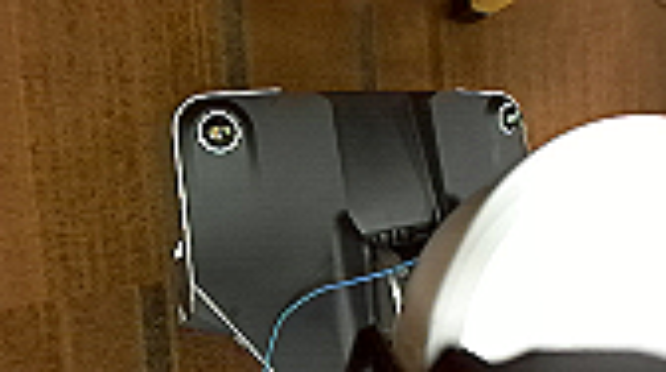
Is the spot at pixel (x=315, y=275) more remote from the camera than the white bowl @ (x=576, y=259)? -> yes
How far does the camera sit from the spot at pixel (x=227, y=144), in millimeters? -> Close to 469 millimeters.
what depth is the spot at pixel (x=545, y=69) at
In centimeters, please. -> I'd estimate 119.6 centimeters.
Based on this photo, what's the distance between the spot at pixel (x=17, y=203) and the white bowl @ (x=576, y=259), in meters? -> Estimated: 0.794 meters.
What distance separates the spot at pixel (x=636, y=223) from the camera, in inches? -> Somewhere near 5.3 inches.
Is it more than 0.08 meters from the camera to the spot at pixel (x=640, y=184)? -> yes
